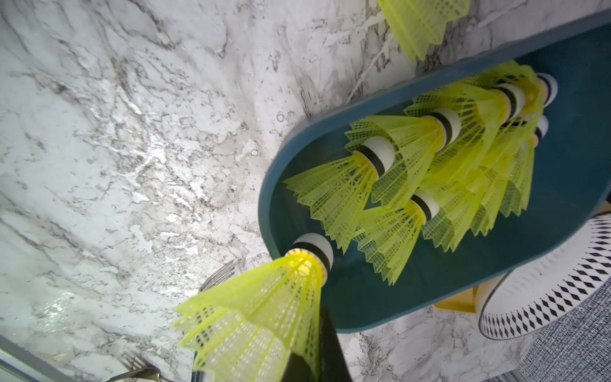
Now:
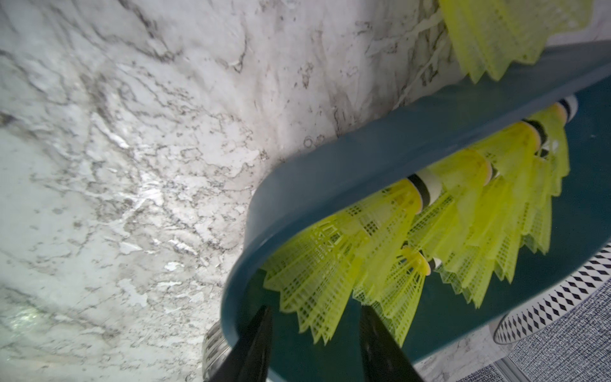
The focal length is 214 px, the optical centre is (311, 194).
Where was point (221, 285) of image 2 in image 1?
[212, 241]
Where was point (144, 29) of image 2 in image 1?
[154, 25]
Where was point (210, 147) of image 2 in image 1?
[201, 117]
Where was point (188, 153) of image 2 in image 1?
[184, 120]
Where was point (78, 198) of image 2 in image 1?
[104, 151]
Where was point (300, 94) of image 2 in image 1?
[271, 76]
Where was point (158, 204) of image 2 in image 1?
[162, 162]
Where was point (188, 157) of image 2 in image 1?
[184, 124]
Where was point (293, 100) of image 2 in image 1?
[266, 81]
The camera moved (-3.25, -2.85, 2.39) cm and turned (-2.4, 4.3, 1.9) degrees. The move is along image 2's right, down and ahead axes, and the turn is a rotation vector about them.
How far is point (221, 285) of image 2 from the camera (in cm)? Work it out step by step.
Match in image 1: (212, 241)
Lens distortion: small, but non-square pixels can throw off triangulation
Estimated depth ≈ 15.5 cm
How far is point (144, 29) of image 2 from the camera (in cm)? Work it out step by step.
Match in image 1: (154, 25)
Lens distortion: small, but non-square pixels can throw off triangulation
Estimated depth ≈ 8.1 cm
